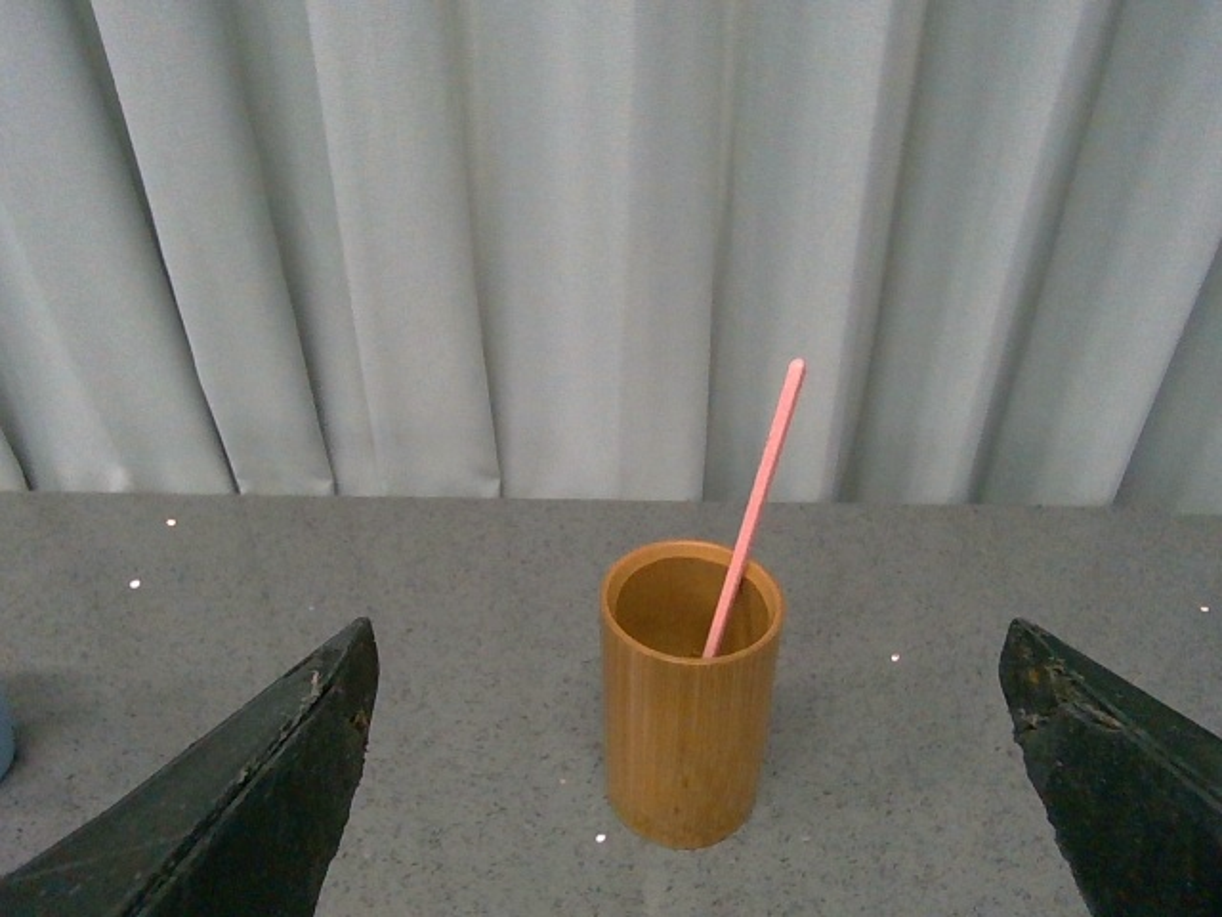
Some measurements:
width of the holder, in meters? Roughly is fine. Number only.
0.07

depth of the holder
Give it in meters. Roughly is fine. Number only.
0.33

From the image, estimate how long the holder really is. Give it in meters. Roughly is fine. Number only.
0.15

